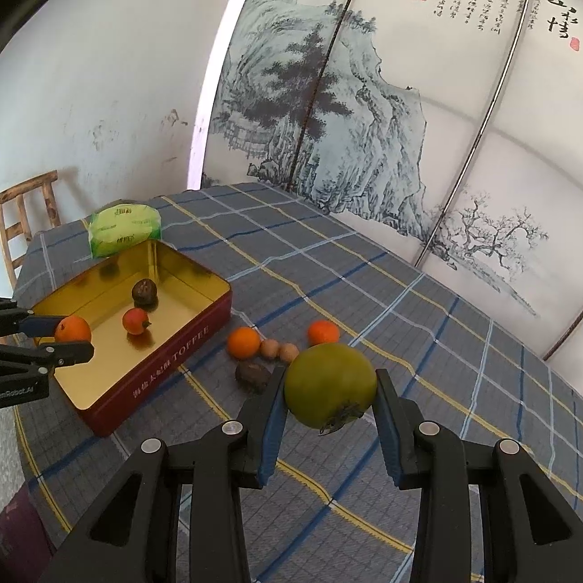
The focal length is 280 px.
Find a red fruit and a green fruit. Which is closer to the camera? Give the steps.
Red fruit: pixel (134, 320), depth ≈ 26.2 cm
Green fruit: pixel (331, 381), depth ≈ 9.9 cm
Comparison: 9.9 < 26.2
Closer to the camera: green fruit
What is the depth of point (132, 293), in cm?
30.1
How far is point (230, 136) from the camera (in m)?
0.890
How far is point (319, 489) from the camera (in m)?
0.215
